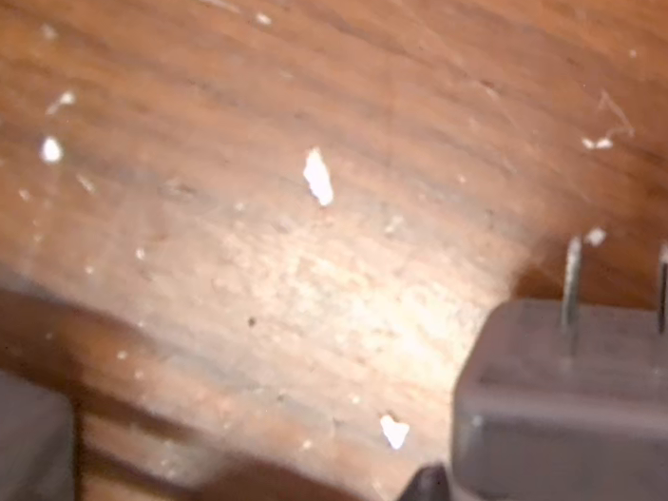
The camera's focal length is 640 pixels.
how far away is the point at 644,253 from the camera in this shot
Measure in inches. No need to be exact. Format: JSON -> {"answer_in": 4}
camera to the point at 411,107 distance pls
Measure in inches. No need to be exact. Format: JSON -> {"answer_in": 4}
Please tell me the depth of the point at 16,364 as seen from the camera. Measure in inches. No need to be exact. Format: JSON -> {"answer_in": 6}
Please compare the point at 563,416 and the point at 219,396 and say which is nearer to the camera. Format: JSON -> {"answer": "point at 563,416"}
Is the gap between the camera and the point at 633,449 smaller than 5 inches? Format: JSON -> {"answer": true}
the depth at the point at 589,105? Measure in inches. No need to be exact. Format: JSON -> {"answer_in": 4}
